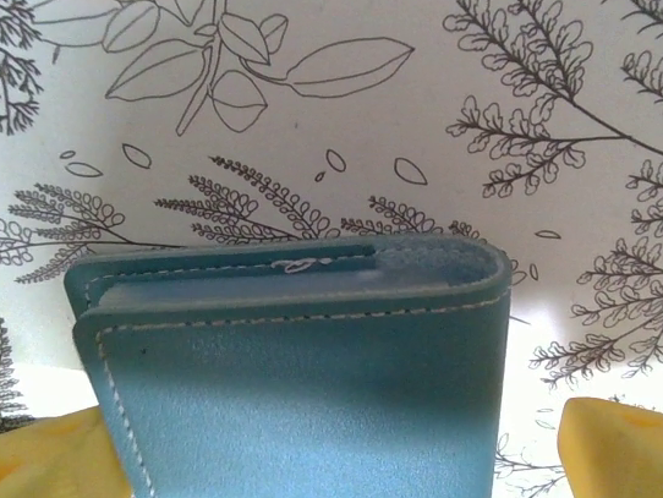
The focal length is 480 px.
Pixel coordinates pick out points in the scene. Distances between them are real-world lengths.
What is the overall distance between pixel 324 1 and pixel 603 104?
0.160ft

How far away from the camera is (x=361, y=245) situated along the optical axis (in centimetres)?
8.6

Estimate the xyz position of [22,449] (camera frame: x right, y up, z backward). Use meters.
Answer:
(-0.047, -0.030, -0.074)

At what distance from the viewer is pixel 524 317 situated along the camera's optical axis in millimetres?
97

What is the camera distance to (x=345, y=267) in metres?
0.084

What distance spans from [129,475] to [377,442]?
45mm

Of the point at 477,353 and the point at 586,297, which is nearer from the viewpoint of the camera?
the point at 477,353

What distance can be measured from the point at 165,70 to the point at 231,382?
5.1cm

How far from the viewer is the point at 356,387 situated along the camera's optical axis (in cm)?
7.7

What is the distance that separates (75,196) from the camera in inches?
3.43

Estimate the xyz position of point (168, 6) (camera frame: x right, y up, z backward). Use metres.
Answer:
(-0.025, 0.037, -0.073)

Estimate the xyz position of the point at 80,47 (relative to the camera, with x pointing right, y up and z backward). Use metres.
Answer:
(-0.040, 0.032, -0.076)

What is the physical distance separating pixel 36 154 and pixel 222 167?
3.3cm

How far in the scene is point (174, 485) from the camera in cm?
8.7

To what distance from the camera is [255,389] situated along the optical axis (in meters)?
0.078

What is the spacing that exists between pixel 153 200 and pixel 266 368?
0.122ft

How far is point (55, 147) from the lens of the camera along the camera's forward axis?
3.28 inches

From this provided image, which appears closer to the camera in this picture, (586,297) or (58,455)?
(58,455)

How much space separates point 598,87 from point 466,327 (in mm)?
45

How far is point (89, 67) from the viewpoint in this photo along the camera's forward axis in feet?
0.254
